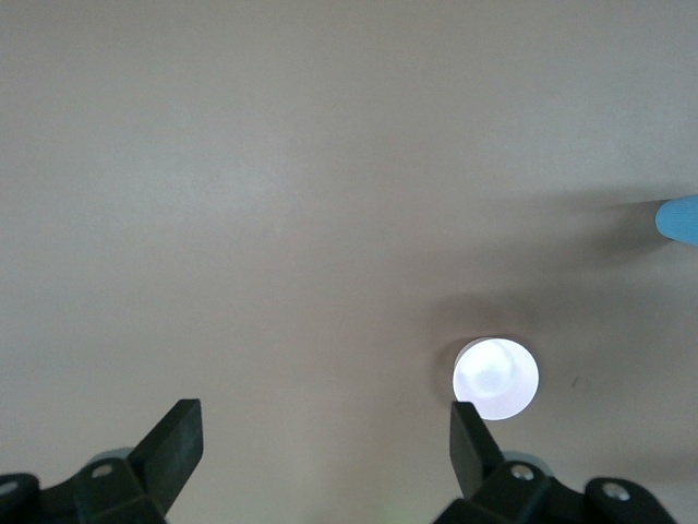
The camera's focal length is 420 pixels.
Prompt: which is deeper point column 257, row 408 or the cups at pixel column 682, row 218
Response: It's point column 257, row 408.

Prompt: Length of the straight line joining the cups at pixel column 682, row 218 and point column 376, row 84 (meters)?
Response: About 0.432 m, straight-line.

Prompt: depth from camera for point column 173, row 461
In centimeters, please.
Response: Maybe 12.8 cm.

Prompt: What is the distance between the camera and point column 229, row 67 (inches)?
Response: 22.5 in from the camera.

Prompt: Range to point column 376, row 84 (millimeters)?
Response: 572 mm.

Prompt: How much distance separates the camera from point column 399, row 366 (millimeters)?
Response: Somewhere near 628 mm.

